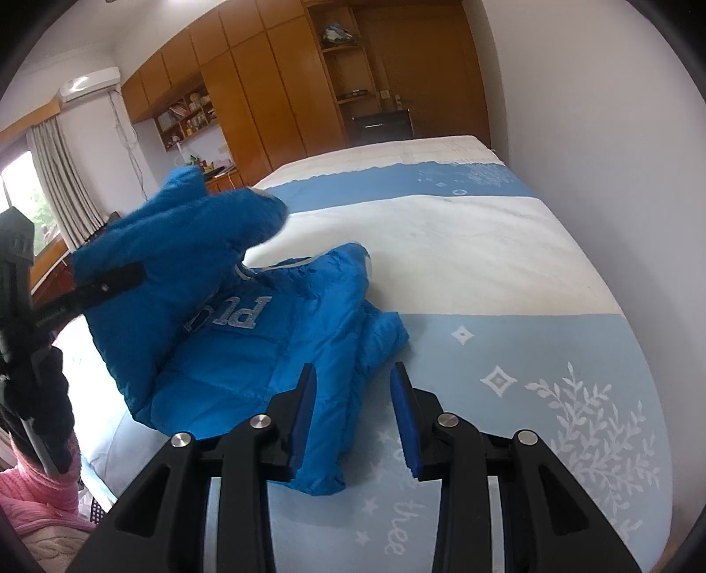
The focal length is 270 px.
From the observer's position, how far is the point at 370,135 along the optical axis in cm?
178.8

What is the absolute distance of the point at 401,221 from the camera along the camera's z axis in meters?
0.470

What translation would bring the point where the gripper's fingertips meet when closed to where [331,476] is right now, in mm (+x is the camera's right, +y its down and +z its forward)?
(-17, 84, 25)

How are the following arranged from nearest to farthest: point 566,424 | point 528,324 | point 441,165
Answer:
point 566,424 < point 528,324 < point 441,165

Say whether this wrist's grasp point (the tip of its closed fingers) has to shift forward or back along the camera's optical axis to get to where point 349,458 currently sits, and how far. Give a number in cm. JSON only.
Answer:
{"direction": "forward", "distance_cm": 6.2}

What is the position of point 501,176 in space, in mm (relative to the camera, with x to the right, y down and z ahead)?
(381, -321, 568)

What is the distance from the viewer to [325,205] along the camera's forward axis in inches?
24.71

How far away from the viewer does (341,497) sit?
6.60 inches

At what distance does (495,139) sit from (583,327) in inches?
104.18

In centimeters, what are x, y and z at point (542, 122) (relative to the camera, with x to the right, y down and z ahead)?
(109.6, -102.9, 100.8)

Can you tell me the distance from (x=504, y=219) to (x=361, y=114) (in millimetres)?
2182

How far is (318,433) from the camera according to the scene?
6.60 inches

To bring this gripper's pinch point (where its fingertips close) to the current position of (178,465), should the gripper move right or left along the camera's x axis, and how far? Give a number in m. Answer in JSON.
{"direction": "left", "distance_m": 0.049}

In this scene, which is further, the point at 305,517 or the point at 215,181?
the point at 215,181

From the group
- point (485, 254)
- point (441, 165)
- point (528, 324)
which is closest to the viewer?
point (528, 324)

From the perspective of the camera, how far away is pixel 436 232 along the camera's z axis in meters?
0.415

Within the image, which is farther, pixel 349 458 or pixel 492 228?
pixel 492 228

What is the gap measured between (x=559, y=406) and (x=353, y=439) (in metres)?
0.184

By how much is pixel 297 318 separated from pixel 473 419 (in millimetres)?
194

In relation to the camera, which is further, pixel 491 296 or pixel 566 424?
pixel 491 296

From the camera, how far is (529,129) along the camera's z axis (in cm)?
122.2

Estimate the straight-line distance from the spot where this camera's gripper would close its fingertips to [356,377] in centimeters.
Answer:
9.4

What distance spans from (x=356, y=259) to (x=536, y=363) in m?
0.230

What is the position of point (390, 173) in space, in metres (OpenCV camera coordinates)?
(0.105, -0.369, 0.721)

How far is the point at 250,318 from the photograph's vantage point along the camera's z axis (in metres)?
0.280

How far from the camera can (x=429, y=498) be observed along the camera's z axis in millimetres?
152

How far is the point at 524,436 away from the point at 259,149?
8.665 feet
